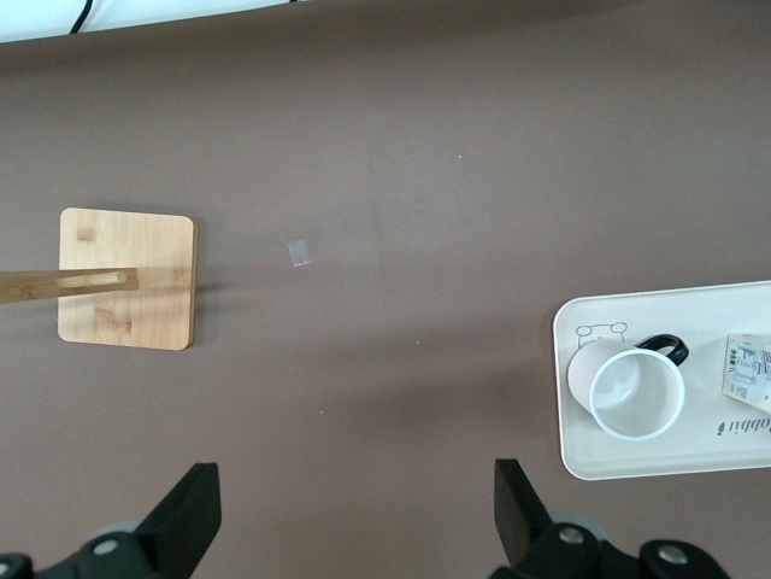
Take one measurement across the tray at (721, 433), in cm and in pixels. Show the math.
Real span ≈ 22.0 cm
Edge pixels: (660, 291), (673, 473)
Apparent span = √((673 - 660)² + (473 - 291)²) = 182 px
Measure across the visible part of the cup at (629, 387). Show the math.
Real span ≈ 10.1 cm
Edge pixels: (626, 345), (634, 440)
Apparent span = √((634 - 626)² + (440 - 345)²) = 95 px
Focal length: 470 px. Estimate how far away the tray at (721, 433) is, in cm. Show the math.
Distance = focal length · real span / apparent span = 470 · 22.0 / 182 = 56.8 cm
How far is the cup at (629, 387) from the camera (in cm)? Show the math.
Distance = focal length · real span / apparent span = 470 · 10.1 / 95 = 50.0 cm
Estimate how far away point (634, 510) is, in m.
0.562
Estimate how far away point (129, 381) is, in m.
0.569
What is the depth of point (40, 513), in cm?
58.5
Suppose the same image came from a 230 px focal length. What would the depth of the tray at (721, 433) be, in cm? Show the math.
Distance = focal length · real span / apparent span = 230 · 22.0 / 182 = 27.8 cm
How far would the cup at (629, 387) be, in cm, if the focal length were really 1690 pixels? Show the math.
Distance = focal length · real span / apparent span = 1690 · 10.1 / 95 = 179.7 cm
